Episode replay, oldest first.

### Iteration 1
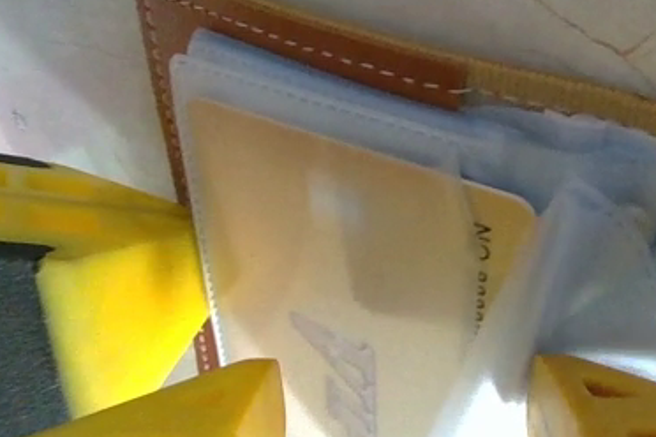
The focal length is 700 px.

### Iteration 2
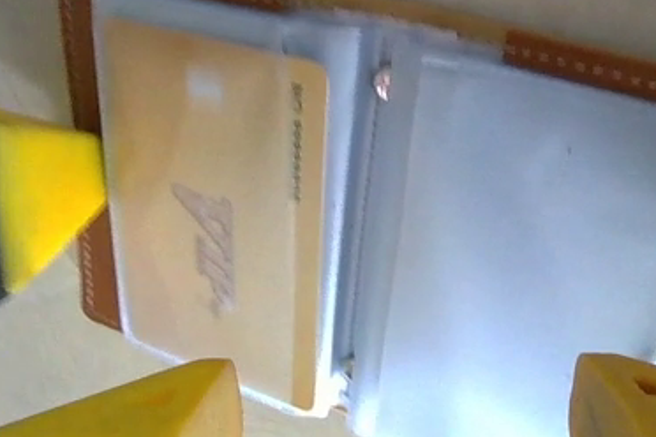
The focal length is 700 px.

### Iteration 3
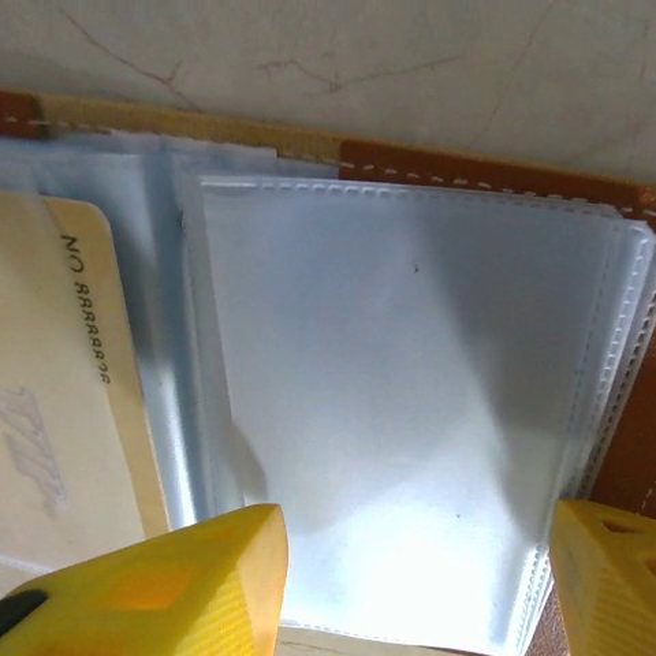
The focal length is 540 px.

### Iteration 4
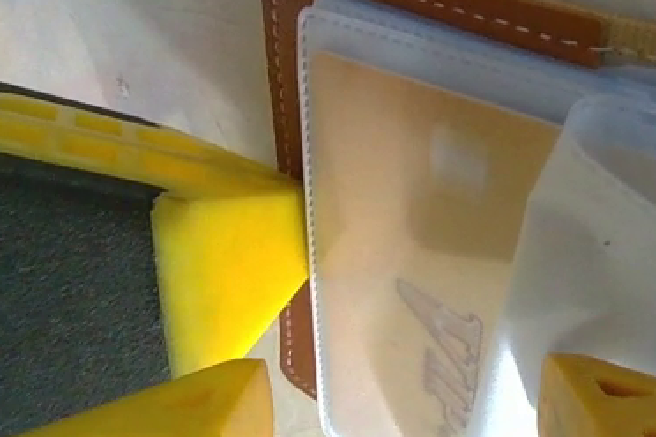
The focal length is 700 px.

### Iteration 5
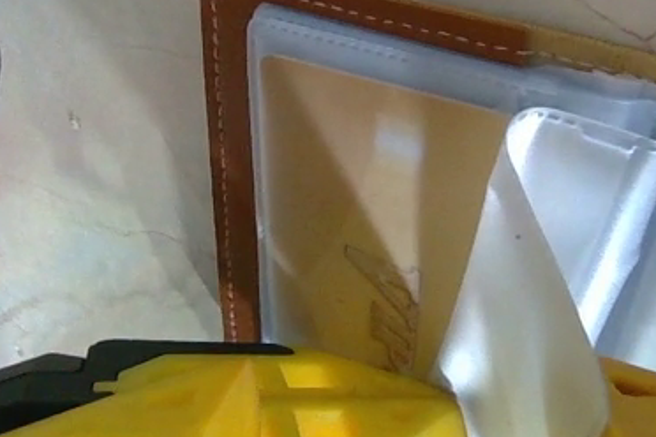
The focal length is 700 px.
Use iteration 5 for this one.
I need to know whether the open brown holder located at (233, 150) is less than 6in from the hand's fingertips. yes
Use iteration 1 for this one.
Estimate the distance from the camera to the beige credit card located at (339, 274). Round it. The beige credit card located at (339, 274) sits 4in from the camera.
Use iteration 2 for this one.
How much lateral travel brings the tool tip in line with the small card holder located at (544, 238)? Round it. Measured sideways from the fingers, the position of the small card holder located at (544, 238) is 1in right.
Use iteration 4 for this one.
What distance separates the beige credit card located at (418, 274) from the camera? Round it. The scene depth at the beige credit card located at (418, 274) is 4in.
